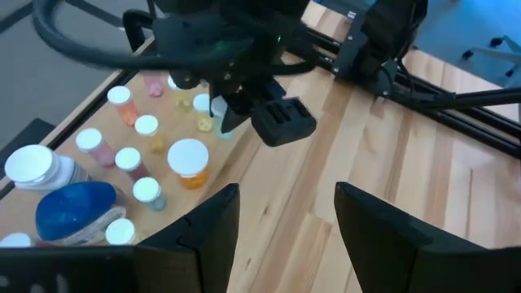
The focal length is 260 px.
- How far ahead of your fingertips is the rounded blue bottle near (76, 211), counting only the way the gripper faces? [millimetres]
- 107 millimetres or so.
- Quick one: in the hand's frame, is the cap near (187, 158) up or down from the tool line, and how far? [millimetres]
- Move the gripper 57 millimetres down.
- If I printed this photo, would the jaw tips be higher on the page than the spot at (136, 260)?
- Yes.
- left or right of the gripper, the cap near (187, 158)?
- Looks like left.
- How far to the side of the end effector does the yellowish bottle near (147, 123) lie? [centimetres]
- Around 15.0 centimetres left.
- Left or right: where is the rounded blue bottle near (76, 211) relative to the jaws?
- Left, as far as I can tell.
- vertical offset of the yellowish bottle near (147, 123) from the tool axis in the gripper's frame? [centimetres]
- Shift 2.3 centimetres down.
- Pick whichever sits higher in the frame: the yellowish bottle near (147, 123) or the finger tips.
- In the frame, the yellowish bottle near (147, 123) appears higher than the finger tips.
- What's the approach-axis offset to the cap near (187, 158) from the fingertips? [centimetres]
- 18.1 centimetres forward.
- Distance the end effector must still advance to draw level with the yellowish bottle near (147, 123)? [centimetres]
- It's 21.1 centimetres.
